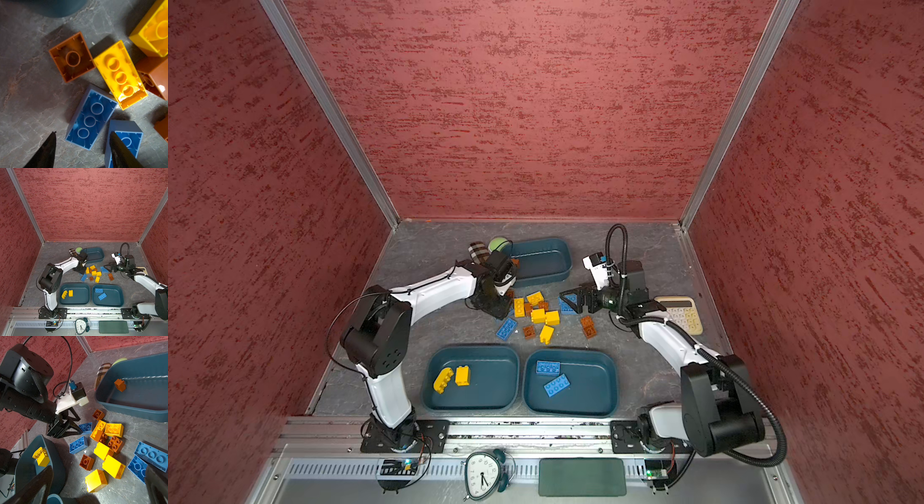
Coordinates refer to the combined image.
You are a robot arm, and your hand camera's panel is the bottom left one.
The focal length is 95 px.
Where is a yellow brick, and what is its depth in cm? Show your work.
Location: (96, 480)
Edges: (86, 484), (105, 477)
Apparent size = √((105 - 86)² + (484 - 477)²) = 20 px
Real size ≈ 4.8 cm
Distance = focal length × real size / apparent size = 95 × 4.8 / 20 = 22.8 cm
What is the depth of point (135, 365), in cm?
30.0
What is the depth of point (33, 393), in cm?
19.5
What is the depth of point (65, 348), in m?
0.66
